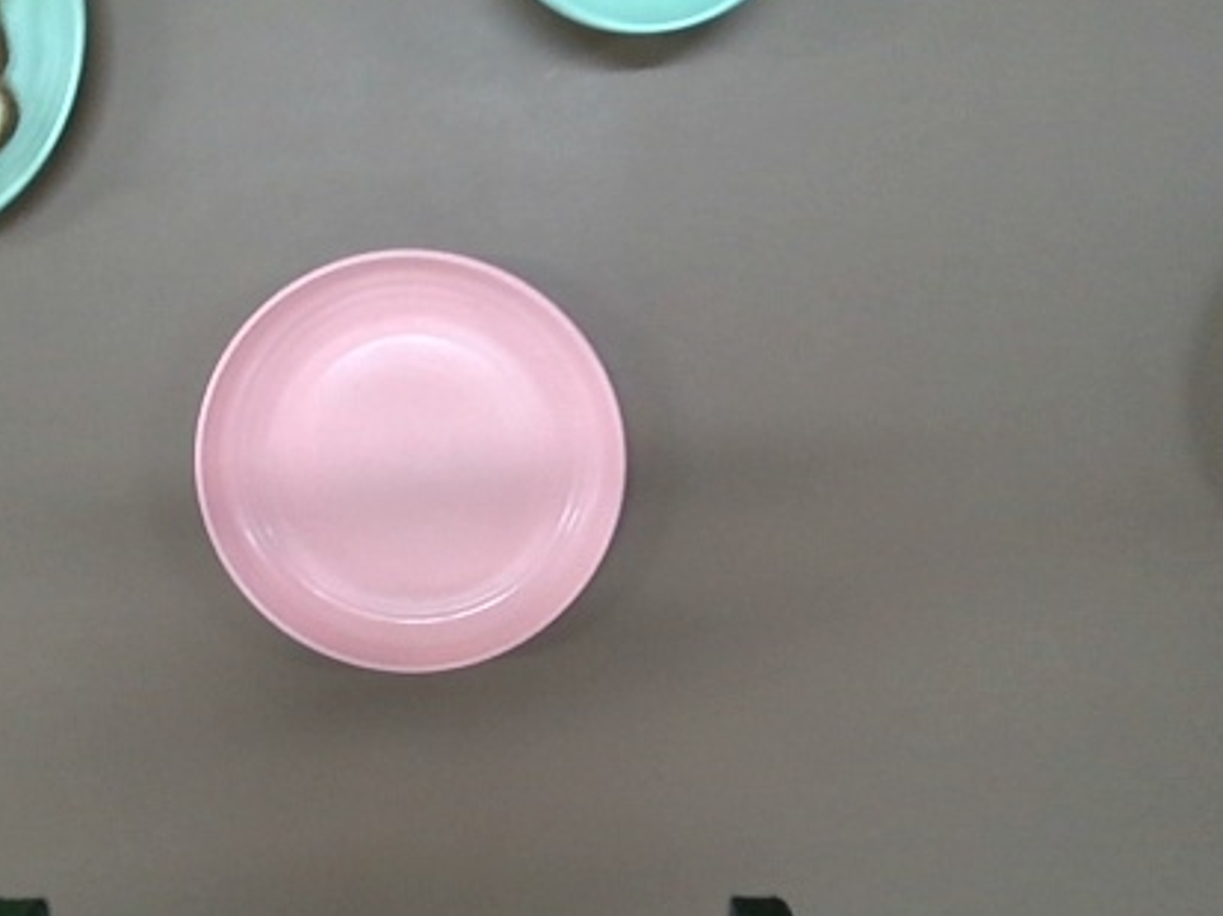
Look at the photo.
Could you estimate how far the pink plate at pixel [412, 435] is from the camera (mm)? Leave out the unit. 547
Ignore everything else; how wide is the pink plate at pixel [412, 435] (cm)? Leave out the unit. 19.8
